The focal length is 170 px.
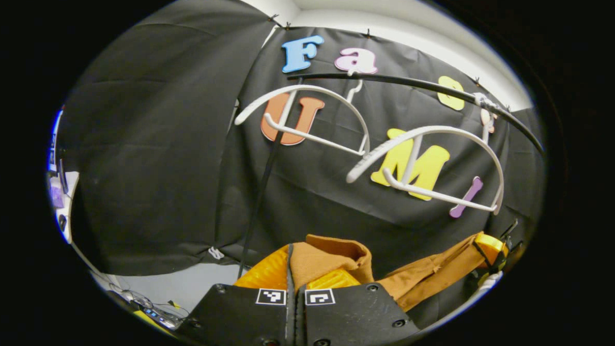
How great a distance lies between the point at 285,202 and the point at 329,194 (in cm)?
23.2

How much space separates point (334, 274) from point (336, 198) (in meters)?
0.656

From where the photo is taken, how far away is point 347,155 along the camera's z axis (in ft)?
2.266

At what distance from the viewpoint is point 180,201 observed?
0.694 meters

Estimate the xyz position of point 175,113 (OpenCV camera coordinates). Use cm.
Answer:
(-58.3, -30.3, 52.4)

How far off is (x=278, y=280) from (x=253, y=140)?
0.832m

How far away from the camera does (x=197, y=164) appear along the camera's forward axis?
720 mm

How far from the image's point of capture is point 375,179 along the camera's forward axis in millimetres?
667

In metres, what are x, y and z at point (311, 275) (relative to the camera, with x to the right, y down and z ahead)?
(0.003, 0.070, 0.083)

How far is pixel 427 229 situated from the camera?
1.981 feet

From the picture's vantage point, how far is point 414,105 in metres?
0.591

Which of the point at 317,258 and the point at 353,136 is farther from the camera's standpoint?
the point at 353,136

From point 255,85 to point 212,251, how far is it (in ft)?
4.431

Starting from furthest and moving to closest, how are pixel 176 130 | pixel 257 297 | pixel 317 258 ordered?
1. pixel 176 130
2. pixel 317 258
3. pixel 257 297

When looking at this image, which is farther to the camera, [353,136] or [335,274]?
[353,136]

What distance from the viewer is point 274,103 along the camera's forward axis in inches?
30.46

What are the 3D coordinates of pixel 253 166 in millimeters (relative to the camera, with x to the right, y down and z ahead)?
(-284, -42, 849)

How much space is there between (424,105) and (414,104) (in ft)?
0.189

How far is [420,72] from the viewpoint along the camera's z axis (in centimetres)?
54.1

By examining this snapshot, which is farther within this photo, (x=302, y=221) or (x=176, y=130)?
(x=302, y=221)

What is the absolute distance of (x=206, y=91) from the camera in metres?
0.601

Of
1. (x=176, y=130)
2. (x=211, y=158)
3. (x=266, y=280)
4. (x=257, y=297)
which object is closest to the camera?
(x=257, y=297)

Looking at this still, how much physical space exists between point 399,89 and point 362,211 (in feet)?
2.216
